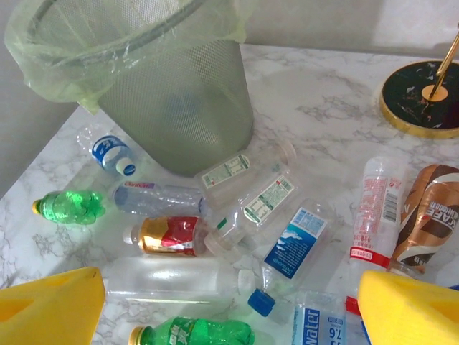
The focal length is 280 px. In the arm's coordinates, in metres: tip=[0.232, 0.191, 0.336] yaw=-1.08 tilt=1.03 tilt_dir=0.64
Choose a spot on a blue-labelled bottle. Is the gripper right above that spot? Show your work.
Blue-labelled bottle: at (295, 245)
Spot straight below the gripper: (292, 336)
Error right in the picture ~ 0.015 m
Error up in the picture ~ 0.101 m
Picture right, in the arm's axes = (cos(yaw), sin(yaw)) = (cos(-1.08), sin(-1.08)) = (0.471, -0.882)
Picture up, in the arm's axes = (-sin(yaw), cos(yaw)) = (0.882, 0.471)
Move = error right * picture right + error up * picture up = 0.015 * (0.471, -0.882) + 0.101 * (0.882, 0.471) = (0.096, 0.034) m
Goal = tip + move = (0.232, 0.191) + (0.096, 0.034) = (0.328, 0.225) m
Length of the move = sqrt(0.096**2 + 0.034**2) = 0.102 m
Lined up (within 0.02 m)? 0.102 >= 0.02, so no
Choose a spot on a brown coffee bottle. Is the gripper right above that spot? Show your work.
Brown coffee bottle: at (424, 223)
Spot straight below the gripper: (292, 336)
Error right in the picture ~ 0.169 m
Error up in the picture ~ 0.115 m
Picture right, in the arm's axes = (cos(yaw), sin(yaw)) = (cos(-1.08), sin(-1.08)) = (0.471, -0.882)
Picture up, in the arm's axes = (-sin(yaw), cos(yaw)) = (0.882, 0.471)
Move = error right * picture right + error up * picture up = 0.169 * (0.471, -0.882) + 0.115 * (0.882, 0.471) = (0.181, -0.095) m
Goal = tip + move = (0.232, 0.191) + (0.181, -0.095) = (0.413, 0.096) m
Length of the move = sqrt(0.181**2 + (-0.095)**2) = 0.204 m
Lined up (within 0.02 m)? 0.204 >= 0.02, so no
